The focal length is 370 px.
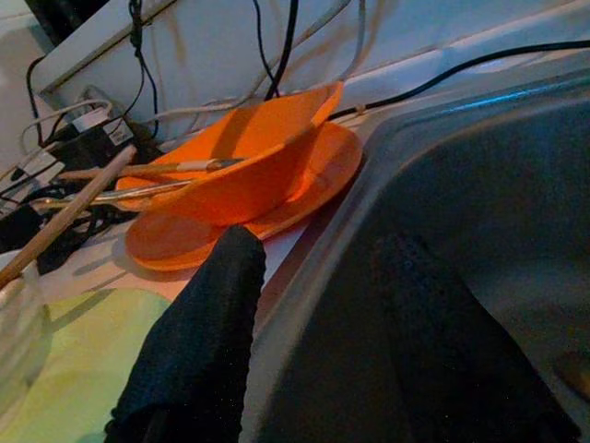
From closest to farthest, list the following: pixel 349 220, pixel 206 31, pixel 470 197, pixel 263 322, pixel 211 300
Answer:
pixel 211 300, pixel 263 322, pixel 349 220, pixel 470 197, pixel 206 31

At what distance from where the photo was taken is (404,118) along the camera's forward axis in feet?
1.138

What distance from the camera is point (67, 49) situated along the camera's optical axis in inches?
23.46

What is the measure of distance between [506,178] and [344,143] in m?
0.133

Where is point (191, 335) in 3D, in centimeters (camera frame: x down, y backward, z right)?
(2.0, -6.4, -1.7)

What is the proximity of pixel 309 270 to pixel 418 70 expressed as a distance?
10.63 inches

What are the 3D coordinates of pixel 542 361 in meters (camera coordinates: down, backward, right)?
(0.109, -0.283, 0.192)

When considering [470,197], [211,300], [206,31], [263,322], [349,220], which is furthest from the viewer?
[206,31]

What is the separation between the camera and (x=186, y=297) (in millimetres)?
72

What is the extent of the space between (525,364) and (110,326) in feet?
0.731

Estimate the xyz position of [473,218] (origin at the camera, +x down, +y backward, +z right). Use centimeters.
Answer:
(0.0, -30.3, 14.9)

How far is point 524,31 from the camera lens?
0.320m

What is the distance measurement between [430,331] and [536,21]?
35.7cm

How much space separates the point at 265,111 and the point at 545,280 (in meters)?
0.296

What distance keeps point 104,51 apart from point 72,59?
73 mm

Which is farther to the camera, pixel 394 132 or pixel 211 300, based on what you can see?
pixel 394 132

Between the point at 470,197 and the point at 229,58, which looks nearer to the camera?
the point at 470,197

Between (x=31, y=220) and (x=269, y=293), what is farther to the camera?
(x=31, y=220)

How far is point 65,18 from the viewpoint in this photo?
0.610m

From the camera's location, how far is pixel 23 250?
23.0 cm

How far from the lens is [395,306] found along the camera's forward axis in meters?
0.082

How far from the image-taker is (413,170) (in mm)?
287

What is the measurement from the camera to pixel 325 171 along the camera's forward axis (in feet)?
1.015
